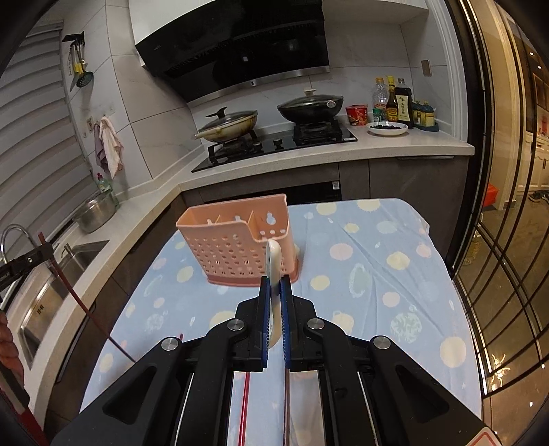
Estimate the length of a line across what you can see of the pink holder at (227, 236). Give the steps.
Physical span ≈ 15.8 cm
Edges: (231, 200), (242, 285)
Span in the image = √((242 − 231)² + (285 − 200)²) = 86 px
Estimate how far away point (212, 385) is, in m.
0.043
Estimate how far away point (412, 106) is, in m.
0.774
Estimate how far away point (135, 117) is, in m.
0.725
